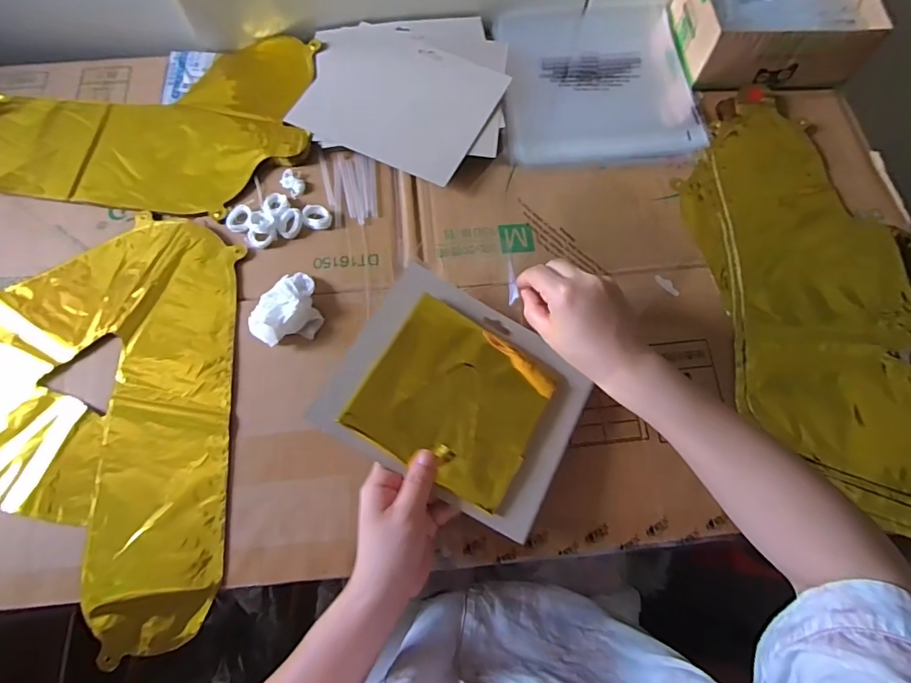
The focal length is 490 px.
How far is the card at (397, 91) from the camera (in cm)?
52.5
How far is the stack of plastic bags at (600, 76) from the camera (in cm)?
56.3
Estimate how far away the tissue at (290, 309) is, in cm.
44.7
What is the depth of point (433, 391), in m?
0.38
